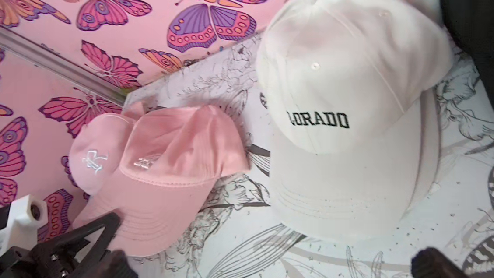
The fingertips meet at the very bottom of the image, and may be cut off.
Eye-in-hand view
Please find the distance between the pink cap at (184, 149) and the gripper's fingertips.
Approx. 31.0 centimeters.
